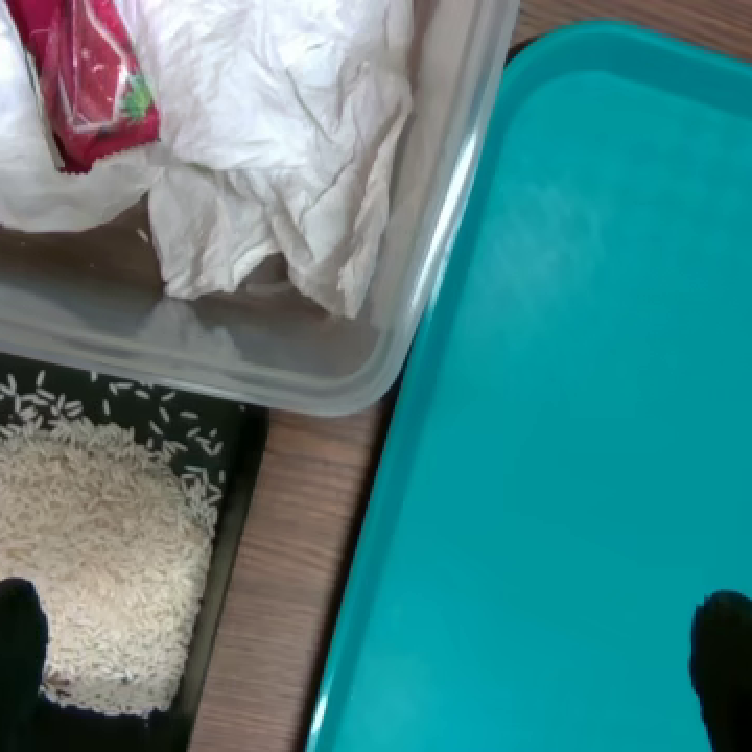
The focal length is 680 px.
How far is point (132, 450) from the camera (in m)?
0.274
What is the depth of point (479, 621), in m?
0.308
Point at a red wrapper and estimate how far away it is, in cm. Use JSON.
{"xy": [103, 115], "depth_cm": 21.9}
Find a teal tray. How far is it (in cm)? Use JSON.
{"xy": [719, 400], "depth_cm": 29.9}
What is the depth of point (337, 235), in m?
0.230
